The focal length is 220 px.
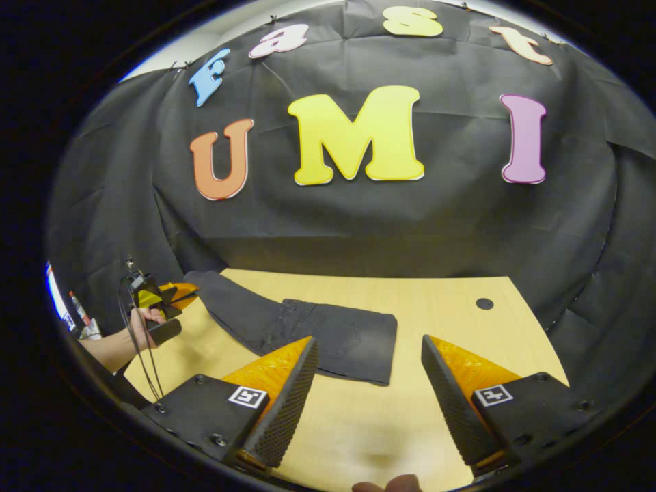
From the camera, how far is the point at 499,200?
0.463m

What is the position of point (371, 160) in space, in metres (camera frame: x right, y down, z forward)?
(0.108, -0.264, 0.546)

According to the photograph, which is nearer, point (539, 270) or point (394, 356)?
point (394, 356)

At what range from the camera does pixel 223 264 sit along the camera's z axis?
3.169 feet

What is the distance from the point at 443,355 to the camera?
0.334 feet

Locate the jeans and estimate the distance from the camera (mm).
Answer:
(313, 331), 497 mm

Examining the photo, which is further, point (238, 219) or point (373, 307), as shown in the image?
point (238, 219)

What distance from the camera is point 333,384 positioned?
376 millimetres

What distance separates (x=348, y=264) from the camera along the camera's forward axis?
73.2 centimetres

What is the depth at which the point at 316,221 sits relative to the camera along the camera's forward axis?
2.230 feet

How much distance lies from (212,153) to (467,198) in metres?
0.905

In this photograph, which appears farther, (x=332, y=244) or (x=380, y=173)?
(x=332, y=244)

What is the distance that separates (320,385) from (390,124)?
0.729m

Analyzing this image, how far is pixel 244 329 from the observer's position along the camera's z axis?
21.07 inches

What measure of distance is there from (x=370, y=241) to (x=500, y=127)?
21.55 inches

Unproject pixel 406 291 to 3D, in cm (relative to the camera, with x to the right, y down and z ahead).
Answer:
(23.9, 16.0, 63.3)

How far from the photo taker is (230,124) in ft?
2.103

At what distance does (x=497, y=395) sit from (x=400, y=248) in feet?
2.000
